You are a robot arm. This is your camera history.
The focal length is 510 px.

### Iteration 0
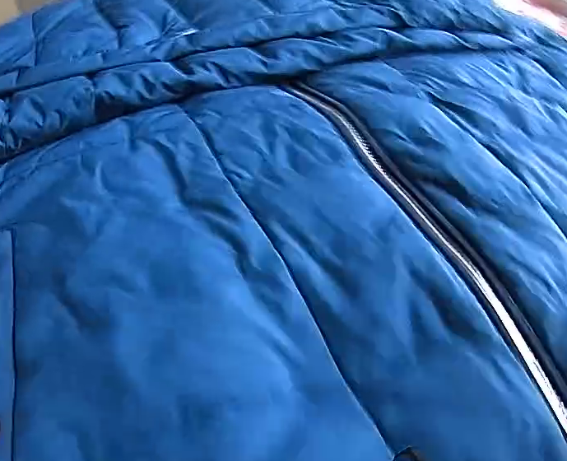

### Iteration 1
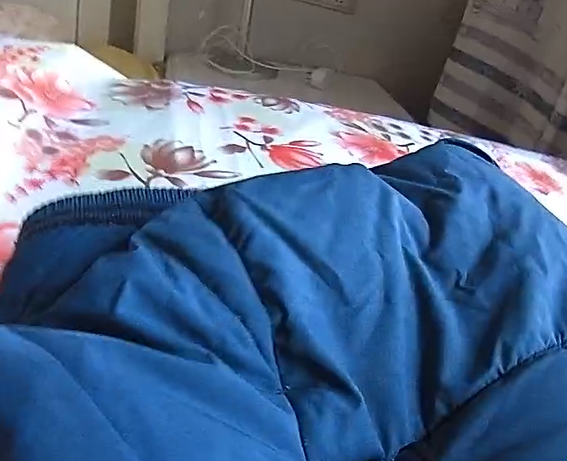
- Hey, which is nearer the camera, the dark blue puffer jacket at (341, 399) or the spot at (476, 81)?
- the dark blue puffer jacket at (341, 399)
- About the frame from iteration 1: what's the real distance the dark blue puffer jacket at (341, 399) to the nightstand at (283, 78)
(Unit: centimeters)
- 101.0 cm
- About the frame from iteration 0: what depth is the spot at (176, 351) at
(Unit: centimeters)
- 14.3 cm
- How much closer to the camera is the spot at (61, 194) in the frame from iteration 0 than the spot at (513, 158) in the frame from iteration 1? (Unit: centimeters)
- 35.8 cm
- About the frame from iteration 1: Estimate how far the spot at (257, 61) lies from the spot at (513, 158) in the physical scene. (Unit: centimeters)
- 73.2 cm
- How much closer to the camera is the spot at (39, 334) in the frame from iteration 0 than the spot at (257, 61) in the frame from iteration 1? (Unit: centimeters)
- 99.5 cm
